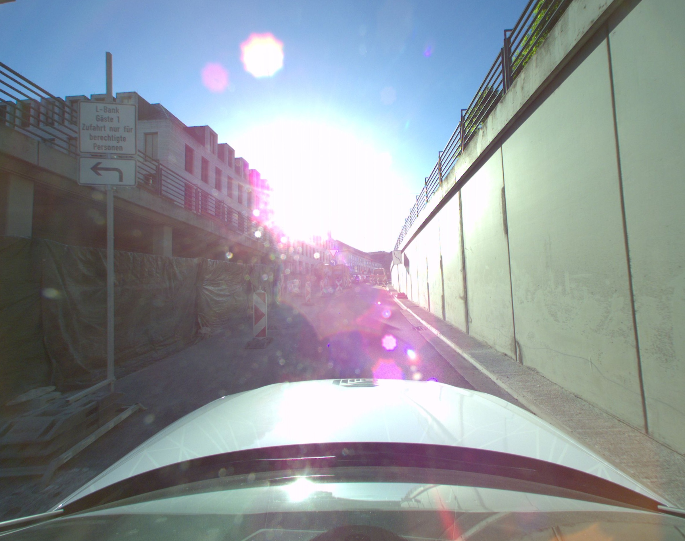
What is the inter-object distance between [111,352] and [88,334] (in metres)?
0.53

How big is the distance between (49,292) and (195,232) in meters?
7.55

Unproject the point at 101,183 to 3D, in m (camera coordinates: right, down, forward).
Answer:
(-2.79, -1.00, 3.35)

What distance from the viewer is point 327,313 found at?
1092 cm

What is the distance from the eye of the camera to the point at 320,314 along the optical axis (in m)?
11.0

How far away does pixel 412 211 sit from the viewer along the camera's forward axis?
13666 mm

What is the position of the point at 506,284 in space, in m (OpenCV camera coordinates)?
(2.75, 0.22, 4.55)

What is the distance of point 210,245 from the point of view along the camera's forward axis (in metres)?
14.3

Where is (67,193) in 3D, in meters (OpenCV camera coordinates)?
(-6.08, -1.68, 6.43)

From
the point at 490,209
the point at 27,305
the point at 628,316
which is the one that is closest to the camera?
the point at 628,316

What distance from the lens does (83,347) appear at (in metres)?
4.16

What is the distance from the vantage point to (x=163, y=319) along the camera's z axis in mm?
5802

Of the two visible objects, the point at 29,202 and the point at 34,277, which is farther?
the point at 29,202

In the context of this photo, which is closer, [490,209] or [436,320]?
[490,209]

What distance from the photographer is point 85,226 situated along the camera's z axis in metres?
9.80

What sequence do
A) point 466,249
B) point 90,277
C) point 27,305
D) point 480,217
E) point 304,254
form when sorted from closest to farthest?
point 27,305 < point 90,277 < point 480,217 < point 466,249 < point 304,254

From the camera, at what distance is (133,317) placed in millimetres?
5070

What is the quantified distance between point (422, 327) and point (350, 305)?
21.3ft

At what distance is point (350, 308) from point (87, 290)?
376 inches

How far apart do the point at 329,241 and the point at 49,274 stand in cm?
7621

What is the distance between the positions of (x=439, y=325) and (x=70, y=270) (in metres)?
7.48

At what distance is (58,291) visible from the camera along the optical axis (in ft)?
12.2

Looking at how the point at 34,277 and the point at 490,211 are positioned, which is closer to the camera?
the point at 34,277
